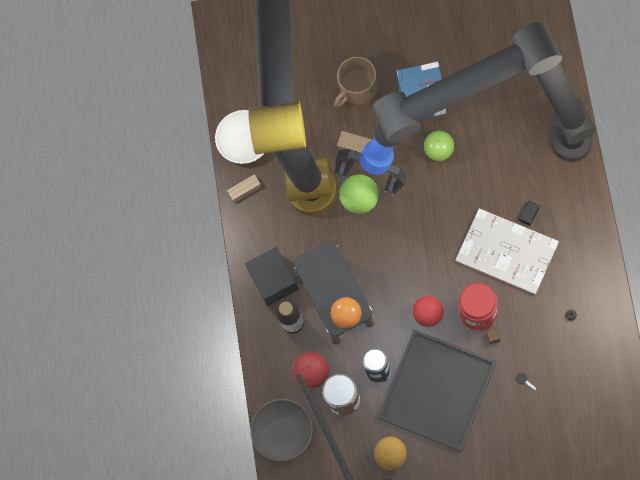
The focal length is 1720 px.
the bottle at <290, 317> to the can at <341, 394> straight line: 0.2 m
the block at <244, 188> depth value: 4.0 m
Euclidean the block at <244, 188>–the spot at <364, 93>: 0.4 m
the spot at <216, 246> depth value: 4.8 m
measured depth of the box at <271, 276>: 3.9 m
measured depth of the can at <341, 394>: 3.7 m
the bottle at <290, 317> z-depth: 3.8 m
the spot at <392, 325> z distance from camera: 3.9 m
